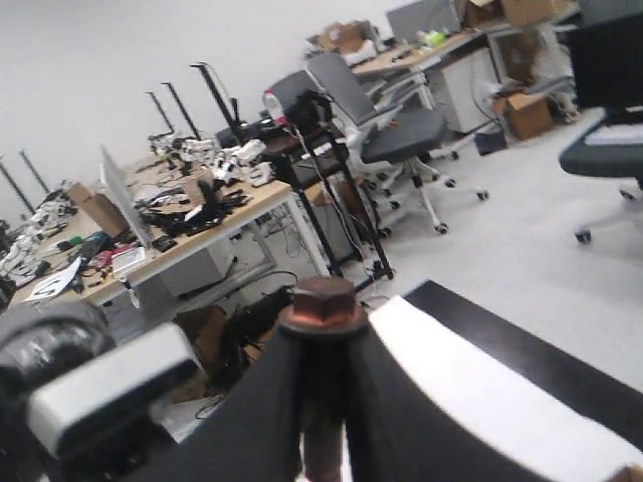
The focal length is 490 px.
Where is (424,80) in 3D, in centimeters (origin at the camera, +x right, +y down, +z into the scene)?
(71.1, -96.1, 343.6)

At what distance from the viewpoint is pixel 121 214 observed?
2335 millimetres

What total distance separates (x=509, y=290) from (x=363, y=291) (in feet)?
2.44

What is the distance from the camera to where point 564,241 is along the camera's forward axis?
86.17 inches

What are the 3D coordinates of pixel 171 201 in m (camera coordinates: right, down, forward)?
(-0.772, -0.088, 2.511)

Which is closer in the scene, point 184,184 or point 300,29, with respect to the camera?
point 184,184

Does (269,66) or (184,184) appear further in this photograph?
(269,66)

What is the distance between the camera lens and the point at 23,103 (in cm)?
441.4

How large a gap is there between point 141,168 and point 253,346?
290.8cm

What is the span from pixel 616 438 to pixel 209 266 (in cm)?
298.6

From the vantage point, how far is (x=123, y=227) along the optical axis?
90.28 inches

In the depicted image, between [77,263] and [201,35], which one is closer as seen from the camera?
[77,263]

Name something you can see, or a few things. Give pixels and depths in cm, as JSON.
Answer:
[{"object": "bolt", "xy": [322, 306], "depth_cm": 10.5}]

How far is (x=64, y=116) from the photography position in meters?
4.54

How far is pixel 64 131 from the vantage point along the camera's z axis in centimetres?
456.2

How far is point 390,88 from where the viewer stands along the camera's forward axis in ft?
10.50

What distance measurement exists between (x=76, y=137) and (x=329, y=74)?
297.6 cm

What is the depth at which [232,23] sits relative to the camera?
4.81m
